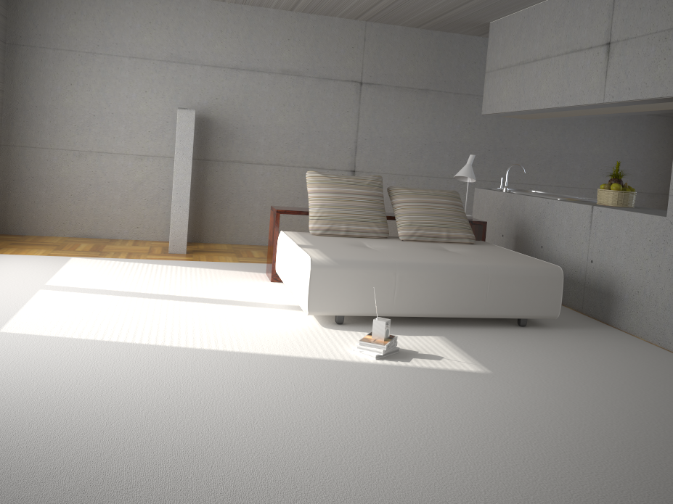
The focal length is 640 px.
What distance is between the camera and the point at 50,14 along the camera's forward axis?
300 inches

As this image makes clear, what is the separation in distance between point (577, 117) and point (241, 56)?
4268mm

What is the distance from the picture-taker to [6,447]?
2703mm

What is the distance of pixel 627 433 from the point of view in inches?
131

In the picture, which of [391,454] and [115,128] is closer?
[391,454]

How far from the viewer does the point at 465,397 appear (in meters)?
3.65

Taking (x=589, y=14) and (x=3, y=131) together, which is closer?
(x=589, y=14)

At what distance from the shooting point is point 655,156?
988cm

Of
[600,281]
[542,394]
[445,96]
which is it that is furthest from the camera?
[445,96]

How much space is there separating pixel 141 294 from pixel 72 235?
3.23 meters

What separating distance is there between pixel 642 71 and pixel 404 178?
410 centimetres

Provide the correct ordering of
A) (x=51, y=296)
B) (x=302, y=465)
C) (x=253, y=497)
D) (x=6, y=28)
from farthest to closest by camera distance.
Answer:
(x=6, y=28), (x=51, y=296), (x=302, y=465), (x=253, y=497)

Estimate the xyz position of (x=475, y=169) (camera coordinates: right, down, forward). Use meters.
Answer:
(2.01, -1.20, 9.22)

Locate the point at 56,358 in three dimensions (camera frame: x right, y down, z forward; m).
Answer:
(-1.60, 0.61, 3.77)

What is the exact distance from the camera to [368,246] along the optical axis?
573cm

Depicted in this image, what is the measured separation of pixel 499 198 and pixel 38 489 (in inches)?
245

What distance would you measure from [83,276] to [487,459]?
14.1 feet

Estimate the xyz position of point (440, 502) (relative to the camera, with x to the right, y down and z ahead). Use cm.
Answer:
(40, 95, 253)

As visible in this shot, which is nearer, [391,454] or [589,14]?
[391,454]

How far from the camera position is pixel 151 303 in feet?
17.0

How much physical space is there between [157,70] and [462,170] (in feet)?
13.4

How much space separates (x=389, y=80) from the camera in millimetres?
8713

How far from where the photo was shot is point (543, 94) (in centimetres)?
674
